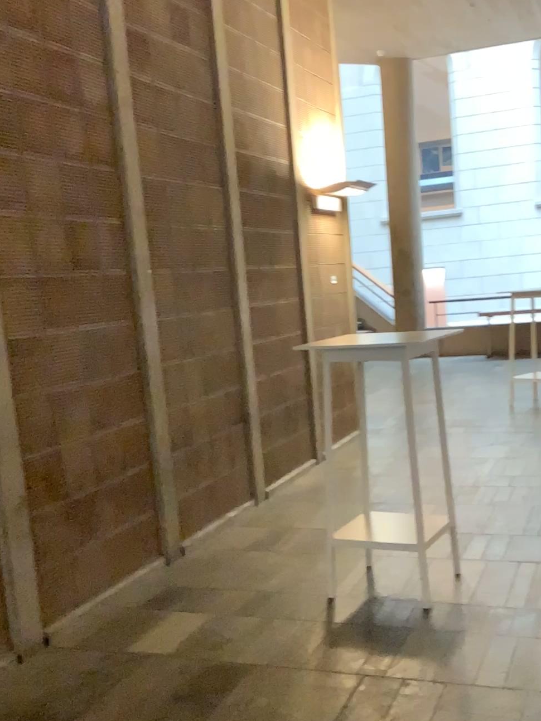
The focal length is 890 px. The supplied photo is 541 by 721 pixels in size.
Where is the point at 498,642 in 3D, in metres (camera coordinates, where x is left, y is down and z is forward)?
(-0.89, 1.10, 3.41)

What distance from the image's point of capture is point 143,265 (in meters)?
4.76

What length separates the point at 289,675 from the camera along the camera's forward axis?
327cm

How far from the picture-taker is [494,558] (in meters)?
4.33

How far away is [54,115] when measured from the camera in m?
4.14

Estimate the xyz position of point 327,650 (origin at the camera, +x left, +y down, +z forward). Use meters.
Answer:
(-0.22, 1.15, 3.46)

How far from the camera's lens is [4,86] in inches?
149

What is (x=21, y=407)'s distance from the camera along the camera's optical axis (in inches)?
148

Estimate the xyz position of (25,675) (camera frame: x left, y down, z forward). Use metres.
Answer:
(0.95, 1.23, 3.45)

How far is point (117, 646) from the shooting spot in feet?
12.1

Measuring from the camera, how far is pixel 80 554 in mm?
4121

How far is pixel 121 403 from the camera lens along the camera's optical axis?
456 cm
